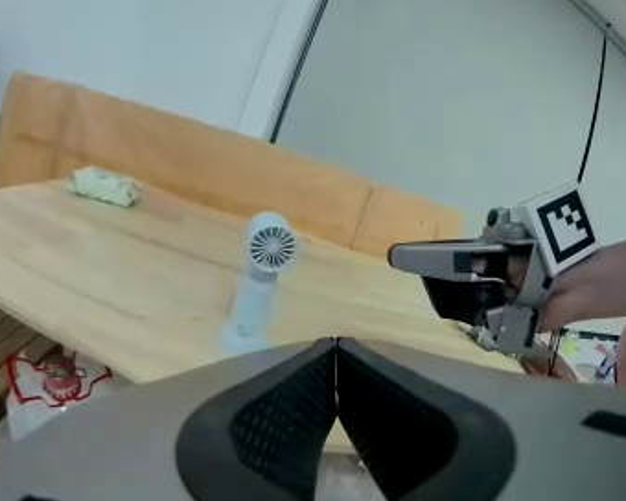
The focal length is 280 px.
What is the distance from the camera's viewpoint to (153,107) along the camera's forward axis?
0.837 meters

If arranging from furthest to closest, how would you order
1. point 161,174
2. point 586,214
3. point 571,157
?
point 571,157
point 161,174
point 586,214

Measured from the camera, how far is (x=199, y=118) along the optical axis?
894 mm

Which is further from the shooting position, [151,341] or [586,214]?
[151,341]

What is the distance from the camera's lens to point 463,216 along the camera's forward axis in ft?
3.509

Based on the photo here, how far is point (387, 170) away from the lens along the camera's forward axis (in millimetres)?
1228

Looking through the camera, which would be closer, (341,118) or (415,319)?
(415,319)

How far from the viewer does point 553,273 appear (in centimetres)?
18.7

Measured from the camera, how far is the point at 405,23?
1002 millimetres

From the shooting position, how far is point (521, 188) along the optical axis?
1.289 metres

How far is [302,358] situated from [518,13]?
1945mm

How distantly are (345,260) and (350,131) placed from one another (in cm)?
64.4

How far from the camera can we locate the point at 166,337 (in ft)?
1.067

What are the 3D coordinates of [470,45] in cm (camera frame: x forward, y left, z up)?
(103.6, -79.4, 101.1)

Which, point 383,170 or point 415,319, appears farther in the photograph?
point 383,170

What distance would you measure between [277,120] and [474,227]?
1.137m

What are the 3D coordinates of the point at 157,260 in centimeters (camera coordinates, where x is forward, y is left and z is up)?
(48.2, 28.5, -2.5)

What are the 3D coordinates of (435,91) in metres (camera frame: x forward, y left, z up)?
(1.114, -0.586, 0.749)

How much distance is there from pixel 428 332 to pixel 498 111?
1.279 m

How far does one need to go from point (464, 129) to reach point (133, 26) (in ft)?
5.090

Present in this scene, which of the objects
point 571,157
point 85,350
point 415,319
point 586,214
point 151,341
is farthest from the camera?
point 571,157

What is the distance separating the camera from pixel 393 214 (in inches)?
40.45

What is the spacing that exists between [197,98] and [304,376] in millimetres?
1056
